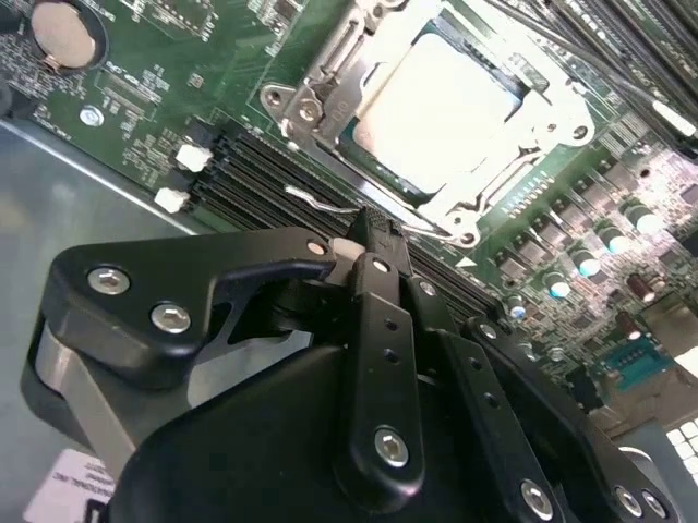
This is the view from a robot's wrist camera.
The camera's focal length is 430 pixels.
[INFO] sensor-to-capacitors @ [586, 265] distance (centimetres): 17.4
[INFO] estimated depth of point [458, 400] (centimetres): 8.2
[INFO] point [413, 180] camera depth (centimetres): 15.9
